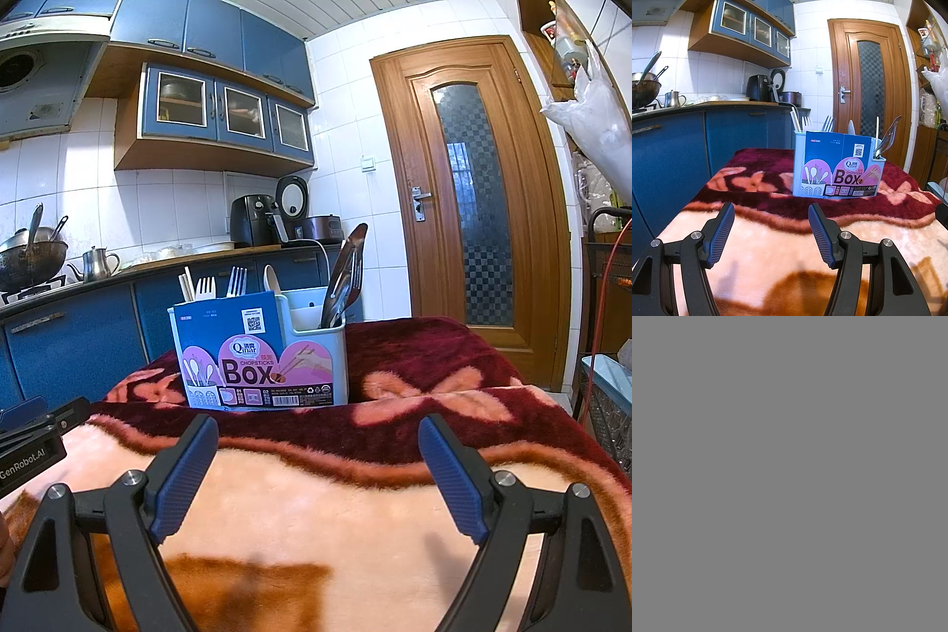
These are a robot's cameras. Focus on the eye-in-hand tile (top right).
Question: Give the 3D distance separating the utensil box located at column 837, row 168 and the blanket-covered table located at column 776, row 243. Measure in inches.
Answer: 6.2 in

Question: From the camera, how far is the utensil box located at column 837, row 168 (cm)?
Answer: 25.1 cm

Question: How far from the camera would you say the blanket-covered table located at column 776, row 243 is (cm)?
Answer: 16.1 cm

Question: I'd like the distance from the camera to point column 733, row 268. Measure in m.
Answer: 0.118 m

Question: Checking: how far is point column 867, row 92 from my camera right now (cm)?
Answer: 127.4 cm

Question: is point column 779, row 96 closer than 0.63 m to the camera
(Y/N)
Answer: N

